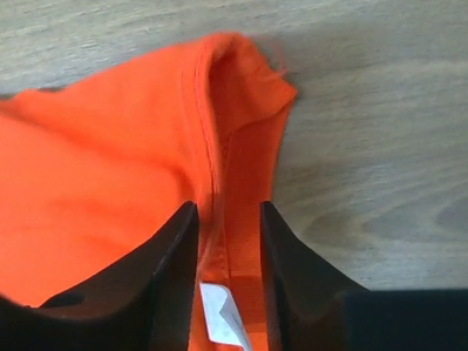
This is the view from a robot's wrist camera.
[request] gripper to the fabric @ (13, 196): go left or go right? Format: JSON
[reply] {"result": "left"}
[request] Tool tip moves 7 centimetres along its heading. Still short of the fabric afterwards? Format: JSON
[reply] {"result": false}
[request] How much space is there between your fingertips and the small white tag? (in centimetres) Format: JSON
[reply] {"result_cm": 5.7}
